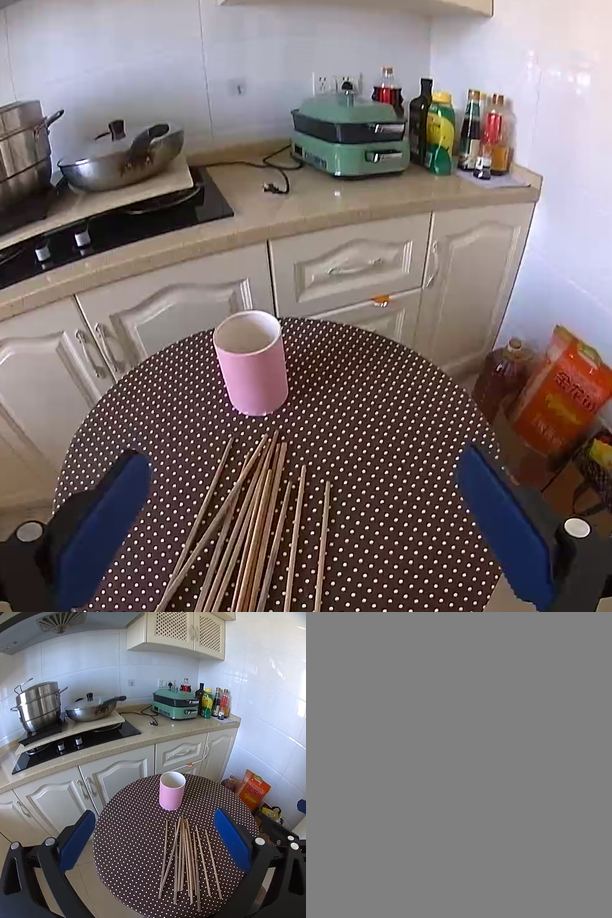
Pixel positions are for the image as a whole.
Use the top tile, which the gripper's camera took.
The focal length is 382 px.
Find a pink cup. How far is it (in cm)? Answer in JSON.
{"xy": [252, 371], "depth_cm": 43.2}
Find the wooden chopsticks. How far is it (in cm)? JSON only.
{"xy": [253, 543], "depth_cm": 34.7}
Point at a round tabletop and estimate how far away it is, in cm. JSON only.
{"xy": [395, 394], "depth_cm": 49.9}
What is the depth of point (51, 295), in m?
0.617
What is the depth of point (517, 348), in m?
1.073
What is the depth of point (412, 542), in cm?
34.8
